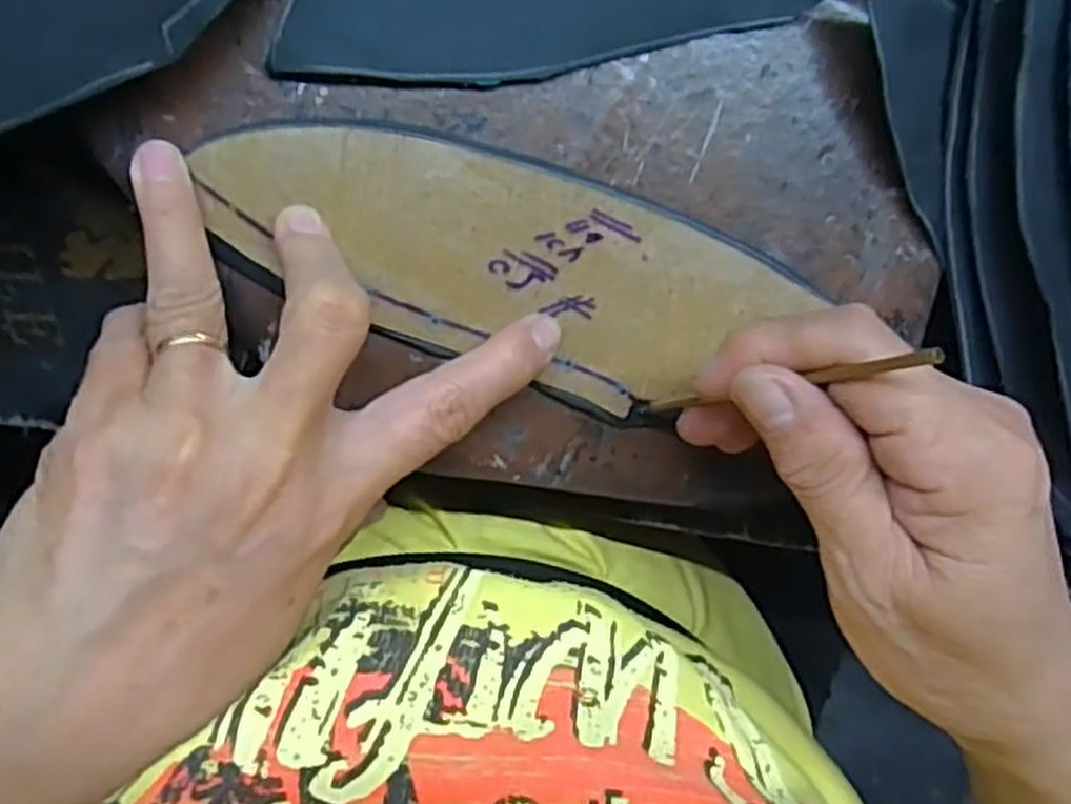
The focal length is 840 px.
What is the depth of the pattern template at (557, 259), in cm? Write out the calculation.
Opposite edges: (191, 149), (721, 345)
Physical size ≈ 17.1 cm
Apparent size = sqrt((721 - 191)^2 + (345 - 149)^2) = 565 px
Depth = focal length * physical size / apparent size = 840 * 17.1 / 565 = 25.4 cm
